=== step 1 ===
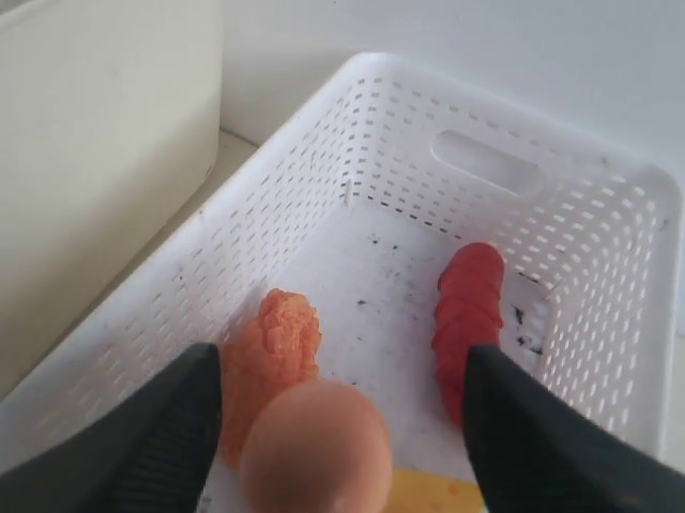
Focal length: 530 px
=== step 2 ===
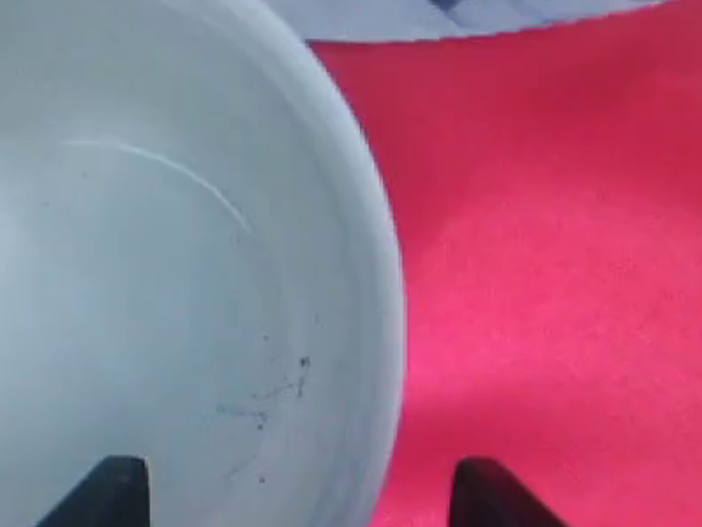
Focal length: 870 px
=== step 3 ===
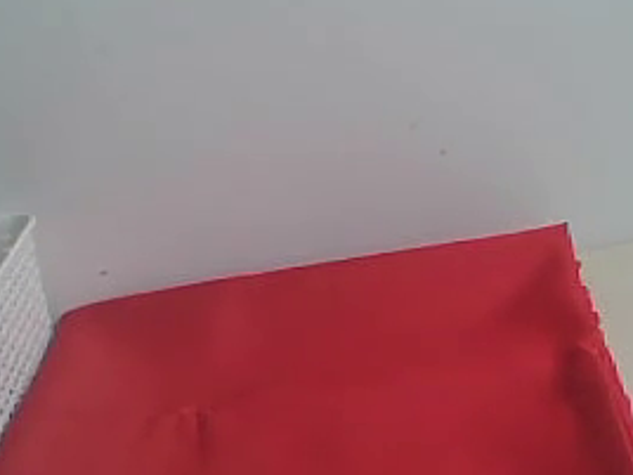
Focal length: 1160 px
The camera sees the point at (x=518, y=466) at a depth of 19.2 inches.
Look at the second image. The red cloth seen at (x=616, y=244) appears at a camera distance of 6.2 inches.
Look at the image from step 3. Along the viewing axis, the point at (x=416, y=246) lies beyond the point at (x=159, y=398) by 4.3 inches.
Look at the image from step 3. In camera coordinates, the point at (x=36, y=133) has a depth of 26.7 inches.
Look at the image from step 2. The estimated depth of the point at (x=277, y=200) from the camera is 5.7 inches.
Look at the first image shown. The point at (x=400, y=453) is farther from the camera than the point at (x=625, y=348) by 1.3 inches.
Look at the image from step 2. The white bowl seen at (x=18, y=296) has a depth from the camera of 6.6 inches.
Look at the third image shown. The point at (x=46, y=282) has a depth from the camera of 27.8 inches.
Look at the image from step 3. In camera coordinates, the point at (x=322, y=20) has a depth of 25.8 inches.
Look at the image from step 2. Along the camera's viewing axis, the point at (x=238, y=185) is 6.1 inches out.
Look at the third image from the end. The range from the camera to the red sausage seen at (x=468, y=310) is 9.1 inches.
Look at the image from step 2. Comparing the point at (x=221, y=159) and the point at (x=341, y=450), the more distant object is the point at (x=221, y=159).
